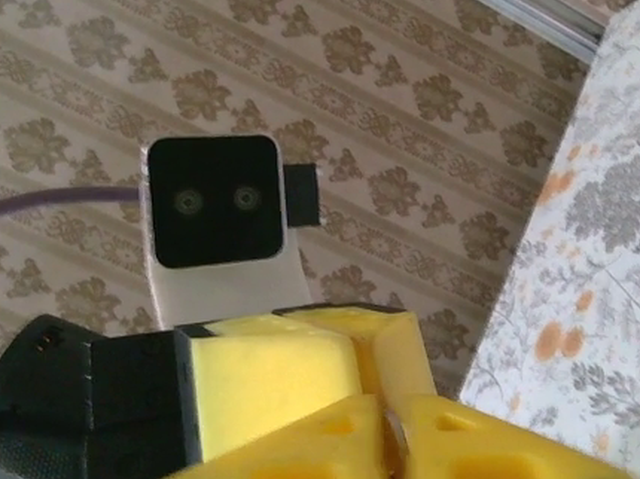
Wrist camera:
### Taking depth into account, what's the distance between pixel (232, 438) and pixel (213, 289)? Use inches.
Around 3.1in, point to point.

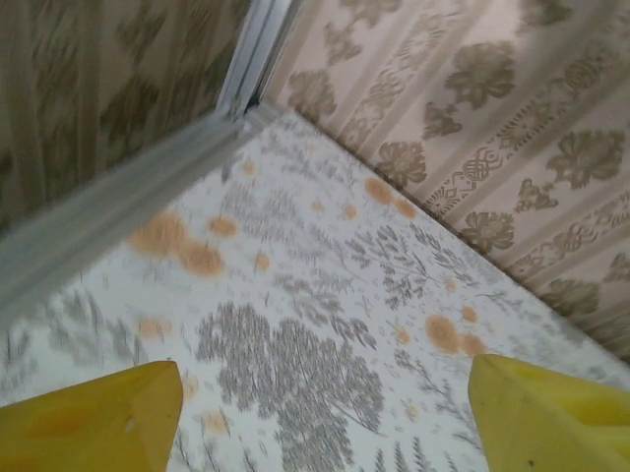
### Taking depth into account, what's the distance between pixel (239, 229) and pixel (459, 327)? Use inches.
Around 9.7in, point to point.

